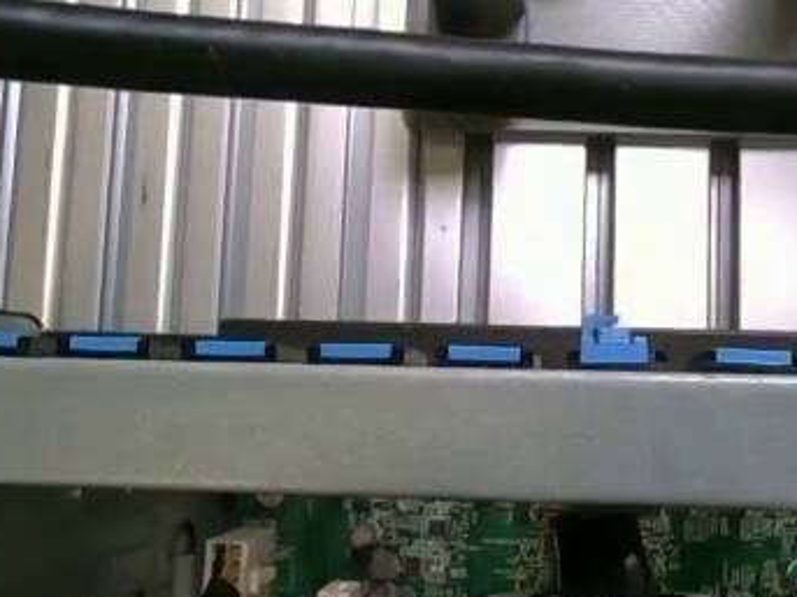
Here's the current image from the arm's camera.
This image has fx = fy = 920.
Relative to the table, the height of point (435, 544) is 1.7 centimeters.
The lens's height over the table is 28.7 centimeters.
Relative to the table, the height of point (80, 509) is 8.7 centimeters.
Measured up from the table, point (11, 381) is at 17.0 centimeters.
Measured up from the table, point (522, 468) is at 17.1 centimeters.
